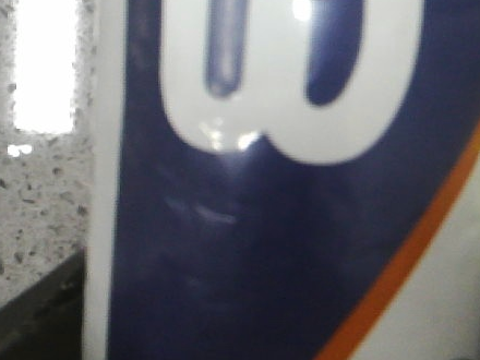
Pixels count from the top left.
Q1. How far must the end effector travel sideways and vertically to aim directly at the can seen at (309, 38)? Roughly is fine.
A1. 1 millimetre right and 58 millimetres up

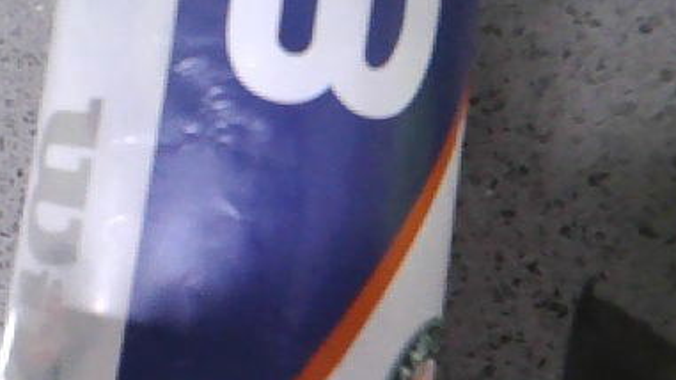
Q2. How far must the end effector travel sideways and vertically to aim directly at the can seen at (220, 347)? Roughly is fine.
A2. 9 millimetres left and 2 millimetres up

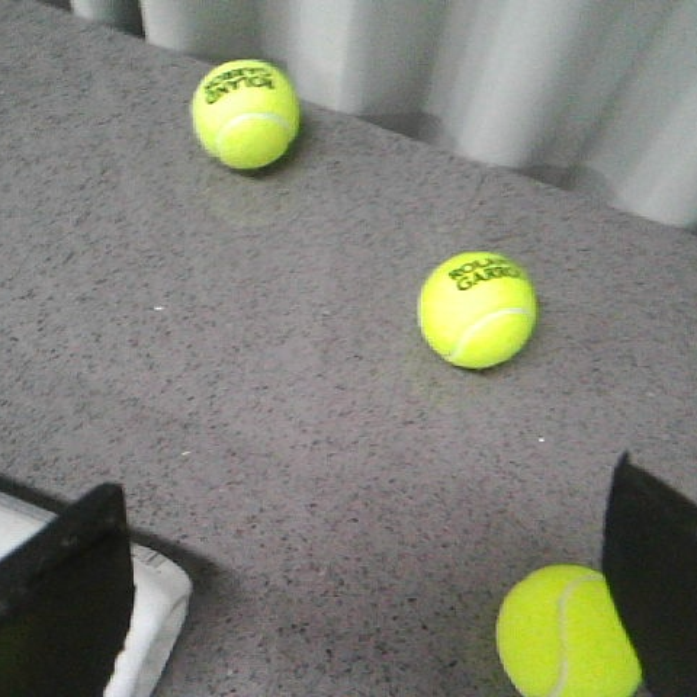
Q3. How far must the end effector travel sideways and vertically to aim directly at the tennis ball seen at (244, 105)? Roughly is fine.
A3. 74 millimetres left and 46 millimetres up

